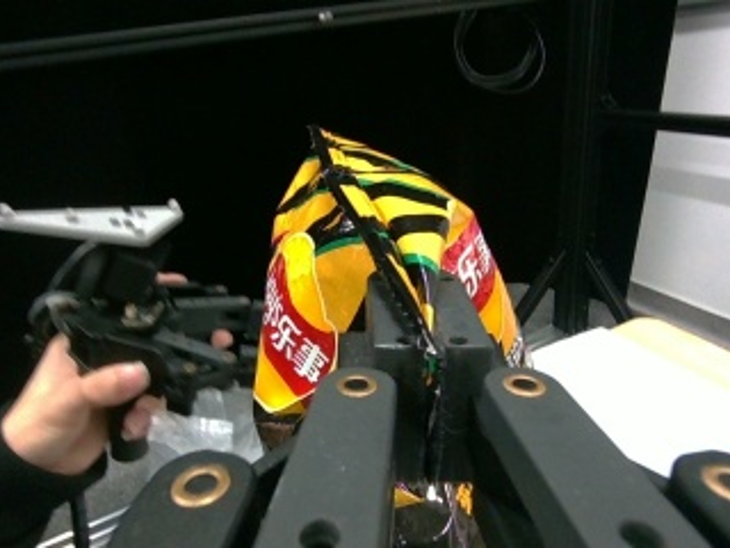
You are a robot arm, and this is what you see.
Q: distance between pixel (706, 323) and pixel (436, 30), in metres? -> ~1.184 m
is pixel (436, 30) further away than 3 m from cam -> no
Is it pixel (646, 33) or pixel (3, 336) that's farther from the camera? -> pixel (646, 33)
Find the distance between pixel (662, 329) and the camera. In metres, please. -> ~0.585 m
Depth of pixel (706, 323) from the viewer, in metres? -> ~1.508 m
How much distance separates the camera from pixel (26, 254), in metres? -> ~0.977 m
